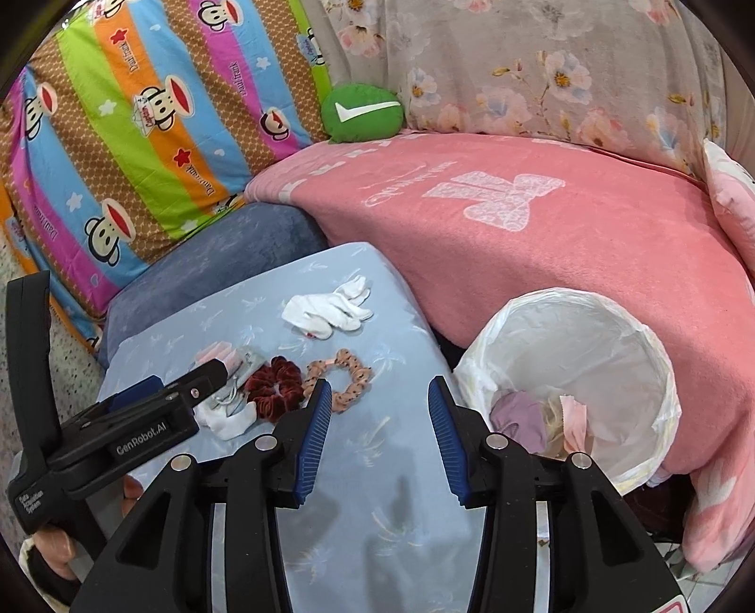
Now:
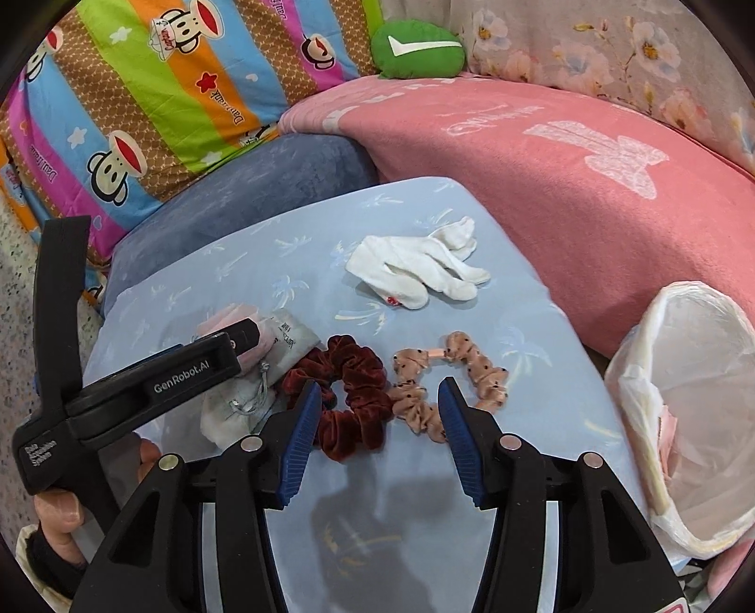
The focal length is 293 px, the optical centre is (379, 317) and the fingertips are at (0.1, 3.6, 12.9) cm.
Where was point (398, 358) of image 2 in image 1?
[309, 366]
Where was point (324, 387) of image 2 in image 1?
[268, 386]
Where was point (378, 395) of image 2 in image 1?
[294, 386]
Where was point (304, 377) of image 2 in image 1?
[257, 380]
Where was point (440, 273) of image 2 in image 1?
[340, 315]
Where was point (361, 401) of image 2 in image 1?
[285, 389]
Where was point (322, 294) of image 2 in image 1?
[271, 334]
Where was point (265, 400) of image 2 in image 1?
[235, 396]
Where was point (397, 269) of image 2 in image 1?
[313, 315]
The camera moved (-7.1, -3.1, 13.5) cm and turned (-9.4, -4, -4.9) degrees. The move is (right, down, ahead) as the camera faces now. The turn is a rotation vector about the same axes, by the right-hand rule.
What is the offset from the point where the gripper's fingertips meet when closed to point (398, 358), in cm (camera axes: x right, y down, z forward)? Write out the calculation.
Same point in image 1: (309, 366)
Lens distortion: small
Without the rotation = (309, 366) rotated by (9.4, 4, 4.9) degrees = (329, 312)
Disparity in x = 329 − 398 = -69 px
Pixels from centre = 329 − 379 = -50 px
Depth = (focal length × move right − pixels from centre × move ahead) / disparity = (293 × (-7.1) − (-50) × 13.5) / (-69) = (-2080.3 − (-675)) / (-69) = -1405.3 / (-69) = 20.4 cm
Right of the camera = (x − centre x) × depth / focal length = (398 − 379) × 20.4 / 293 = 1.3 cm
Down from the camera = (y − centre y) × depth / focal length = (358 − 317) × 20.4 / 293 = 2.9 cm
From the fingertips = (right, down, depth) − fingertips = (1.3, 2.9, 20.4) − (0.1, 3.6, 12.9) = (1.2, -0.7, 7.5) cm
Between the fingers? no
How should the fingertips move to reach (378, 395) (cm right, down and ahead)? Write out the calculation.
Same point in image 1: (294, 386)
Lens distortion: small
Without the rotation = (294, 386) rotated by (9.4, 4, 4.9) degrees = (314, 330)
Disparity in y = 330 − 395 = -65 px
Pixels from centre = 330 − 317 = 13 px
Depth = (focal length × move down − pixels from centre × move ahead) / disparity = (293 × (-3.1) − 13 × 13.5) / (-65) = (-908.3 − 175.5) / (-65) = -1083.8 / (-65) = 16.7 cm
Right of the camera ≈ -0.1 cm
Down from the camera ≈ 4.6 cm
From the fingertips = (right, down, depth) − fingertips = (-0.1, 4.6, 16.7) − (0.1, 3.6, 12.9) = (-0.2, 1.0, 3.8) cm
Between the fingers? no
